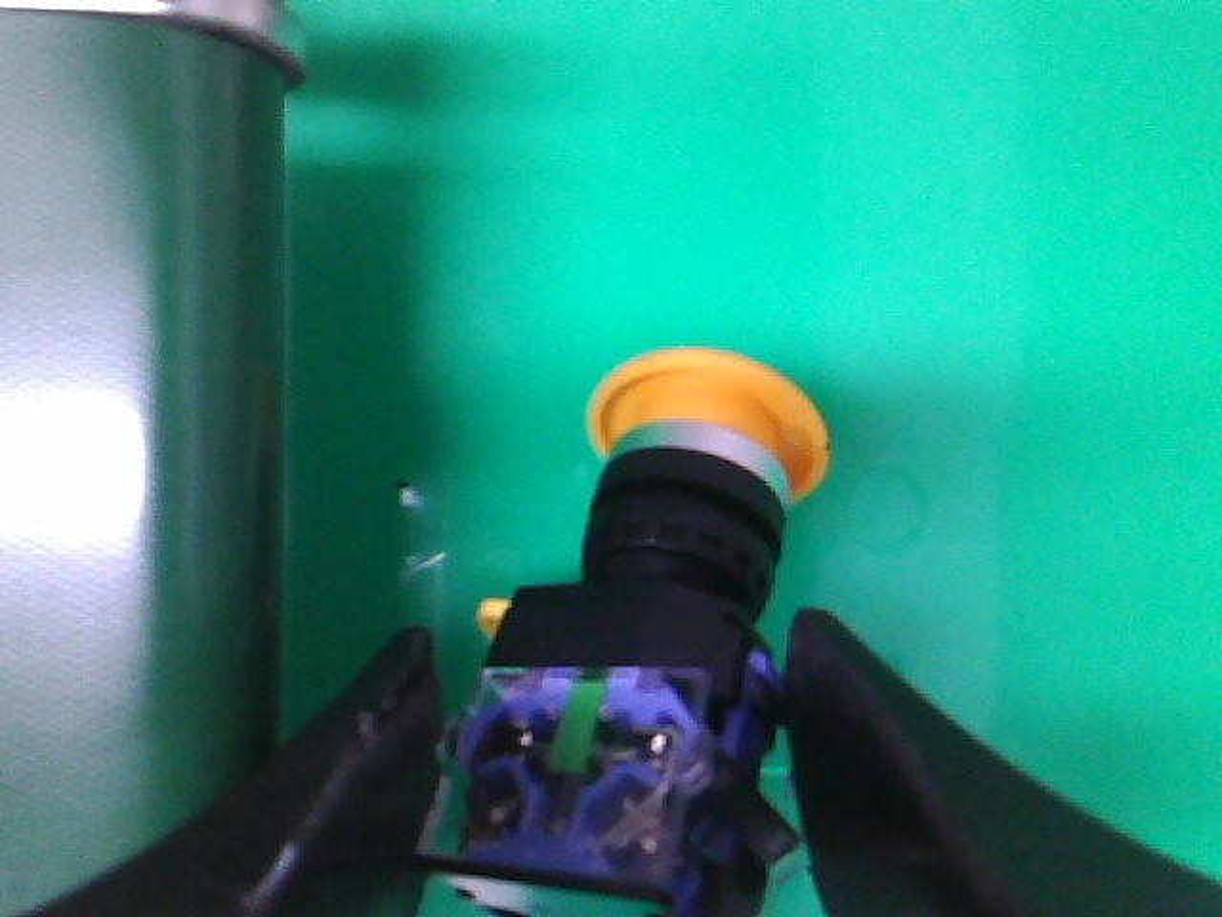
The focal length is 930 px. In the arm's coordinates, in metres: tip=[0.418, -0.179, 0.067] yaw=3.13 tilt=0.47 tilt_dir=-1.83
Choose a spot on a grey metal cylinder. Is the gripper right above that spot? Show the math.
Grey metal cylinder: at (136, 459)
Where the gripper would land: (623, 692)
Offset right in the picture: about -0.054 m
Offset up in the picture: about 0.029 m
Picture right, in the arm's axes = (cos(yaw), sin(yaw)) = (cos(3.13), sin(3.13)) = (-1.000, 0.012)
Picture up, in the arm's axes = (-sin(yaw), cos(yaw)) = (-0.012, -1.000)
Move = offset right * picture right + offset up * picture up = -0.054 * (-1.000, 0.012) + 0.029 * (-0.012, -1.000) = (0.054, -0.030) m
New position = tip + move = (0.418, -0.179) + (0.054, -0.030) = (0.472, -0.209) m
Length of the move = sqrt(0.054^2 + (-0.030)^2) = 0.062 m
Lined up (within 0.02 m)? 0.062 >= 0.02, so no
